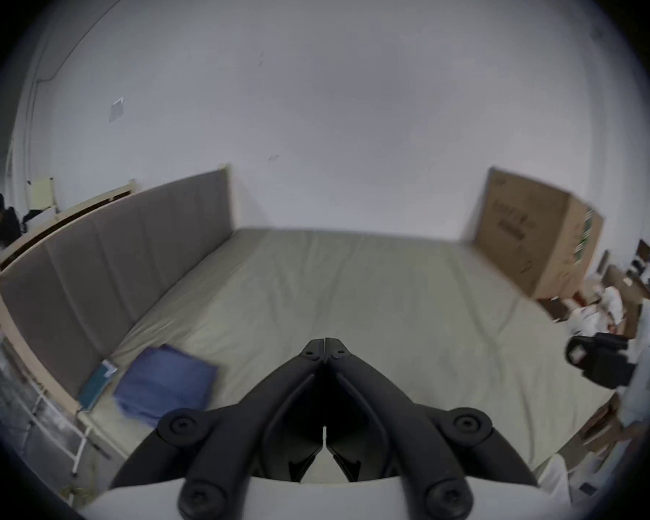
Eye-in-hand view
Query: Can you tell me whether the spot at pixel (507, 248) or the spot at pixel (150, 303) is closer to the camera? Tell me briefly.
Result: The spot at pixel (150, 303).
Query: Straight-line distance, the spot at pixel (165, 188) to the spot at pixel (404, 241)? Measure in millimeters. Tell me briefly.
Result: ~1148 millimeters
Query: Is the spot at pixel (157, 261) at a shallower depth than the spot at pixel (309, 220)? Answer yes or no.
Result: Yes.
Query: Checking: how far is the spot at pixel (165, 188) from my camera right now? Measure in millimeters. Tell me briefly.
Result: Around 549 millimeters.
Query: What's the depth of the spot at pixel (404, 241) in this frame? Measure in millimeters. Tell me briefly.
Result: Estimated at 1107 millimeters.
Query: The spot at pixel (309, 220) to the spot at pixel (264, 162), how far? Measure in millimeters. Tell me briefly.
Result: About 407 millimeters, straight-line.
Query: Depth estimate for the spot at pixel (264, 162), please. Measure in millimeters. Answer in a sentence.
Result: Its depth is about 999 millimeters.
